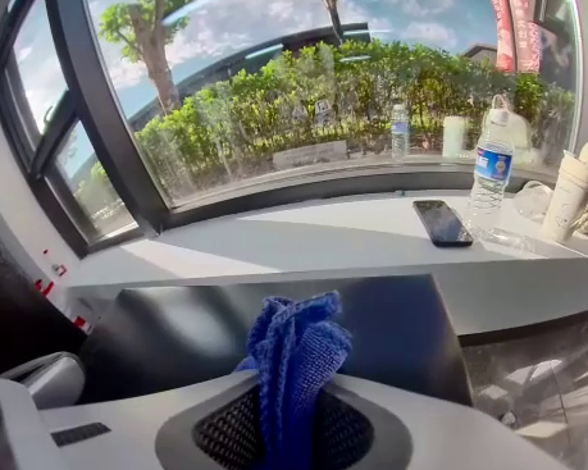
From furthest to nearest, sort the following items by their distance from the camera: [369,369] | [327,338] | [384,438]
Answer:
[369,369]
[327,338]
[384,438]

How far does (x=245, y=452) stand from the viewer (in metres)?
0.053

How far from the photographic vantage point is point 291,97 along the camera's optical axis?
0.511 meters

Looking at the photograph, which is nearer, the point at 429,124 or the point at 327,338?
the point at 327,338

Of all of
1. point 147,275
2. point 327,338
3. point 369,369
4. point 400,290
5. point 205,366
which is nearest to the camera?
point 327,338

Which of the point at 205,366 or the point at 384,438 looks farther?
the point at 205,366

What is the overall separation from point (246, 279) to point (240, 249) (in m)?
0.113

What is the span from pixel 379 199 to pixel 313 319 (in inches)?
18.97

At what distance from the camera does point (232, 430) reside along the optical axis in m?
0.053

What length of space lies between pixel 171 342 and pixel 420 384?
20.4cm

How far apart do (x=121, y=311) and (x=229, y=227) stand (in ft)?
1.249

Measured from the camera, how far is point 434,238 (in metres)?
0.314

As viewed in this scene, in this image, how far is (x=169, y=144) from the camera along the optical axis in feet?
2.006

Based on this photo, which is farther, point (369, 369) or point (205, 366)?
point (205, 366)

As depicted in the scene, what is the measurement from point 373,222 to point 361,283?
0.945ft

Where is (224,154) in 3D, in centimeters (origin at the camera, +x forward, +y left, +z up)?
(62.4, 22.6, 27.5)

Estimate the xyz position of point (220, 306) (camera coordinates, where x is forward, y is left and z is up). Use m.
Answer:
(0.170, 0.071, -0.067)

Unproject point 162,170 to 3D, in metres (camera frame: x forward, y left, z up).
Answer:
(0.673, 0.506, 0.269)

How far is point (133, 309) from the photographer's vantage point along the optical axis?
0.197 metres

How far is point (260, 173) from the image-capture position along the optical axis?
651 millimetres

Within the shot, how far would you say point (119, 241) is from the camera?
792mm

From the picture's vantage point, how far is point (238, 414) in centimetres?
5.8

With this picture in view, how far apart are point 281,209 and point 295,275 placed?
281mm
